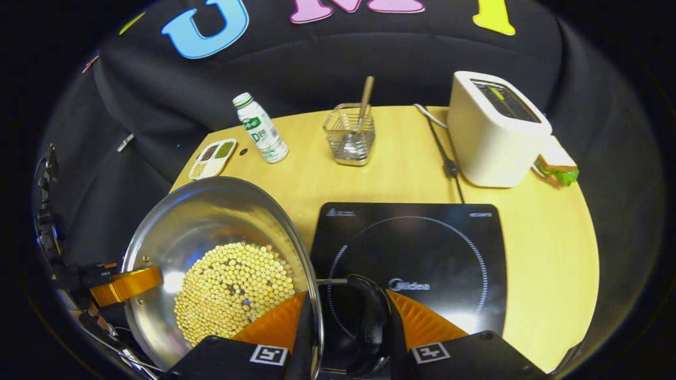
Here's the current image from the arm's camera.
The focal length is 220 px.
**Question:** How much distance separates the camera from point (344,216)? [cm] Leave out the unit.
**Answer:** 32.1

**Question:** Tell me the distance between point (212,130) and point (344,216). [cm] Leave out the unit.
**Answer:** 75.5

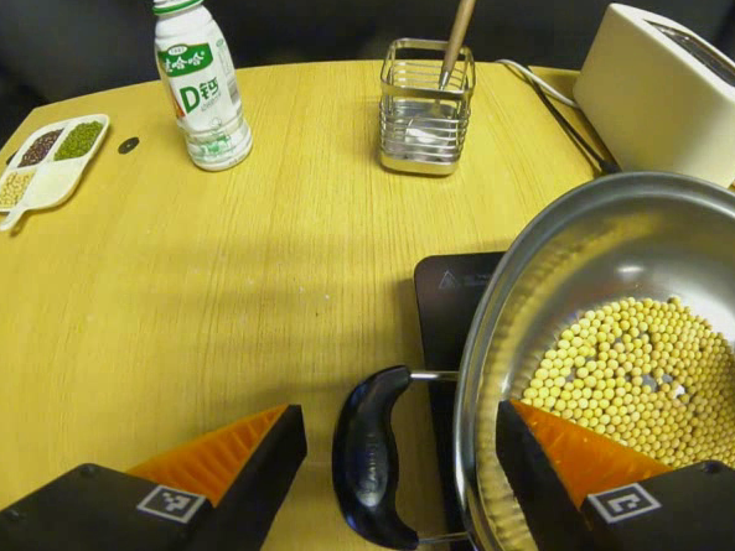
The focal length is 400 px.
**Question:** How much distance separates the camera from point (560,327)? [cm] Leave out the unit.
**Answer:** 20.4

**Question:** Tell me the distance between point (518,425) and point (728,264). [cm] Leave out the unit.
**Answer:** 20.9

